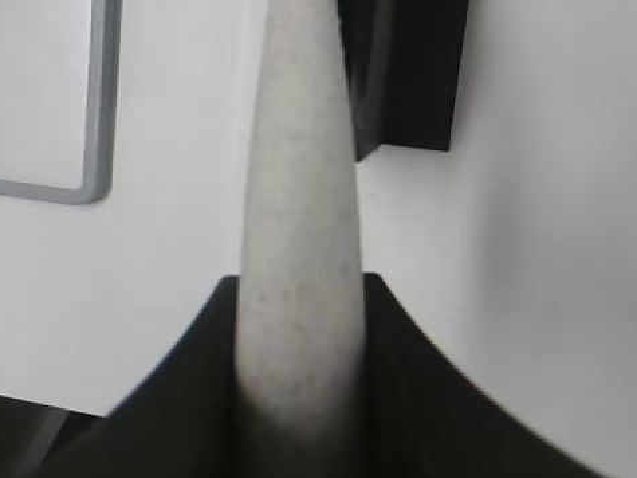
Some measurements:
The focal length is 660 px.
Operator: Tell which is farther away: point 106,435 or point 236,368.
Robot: point 236,368
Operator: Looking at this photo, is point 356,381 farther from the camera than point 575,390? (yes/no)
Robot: no
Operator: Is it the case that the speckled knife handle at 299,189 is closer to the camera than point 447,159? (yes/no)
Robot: yes
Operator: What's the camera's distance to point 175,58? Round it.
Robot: approx. 31 cm
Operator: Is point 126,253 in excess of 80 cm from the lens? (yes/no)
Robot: no
